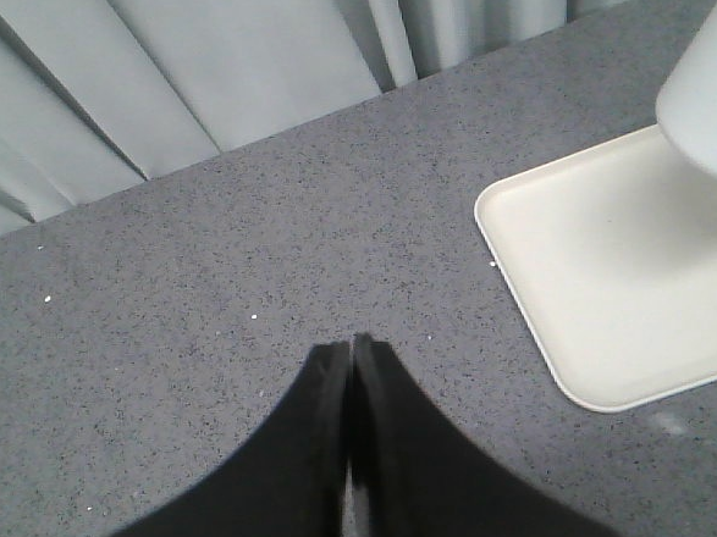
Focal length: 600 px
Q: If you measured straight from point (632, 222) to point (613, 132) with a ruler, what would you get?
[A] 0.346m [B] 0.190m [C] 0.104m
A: [C] 0.104m
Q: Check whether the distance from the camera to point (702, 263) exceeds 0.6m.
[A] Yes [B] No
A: [B] No
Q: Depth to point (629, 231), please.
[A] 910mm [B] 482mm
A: [B] 482mm
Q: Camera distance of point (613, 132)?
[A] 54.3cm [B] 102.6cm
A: [A] 54.3cm
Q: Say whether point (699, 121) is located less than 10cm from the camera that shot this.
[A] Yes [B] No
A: [B] No
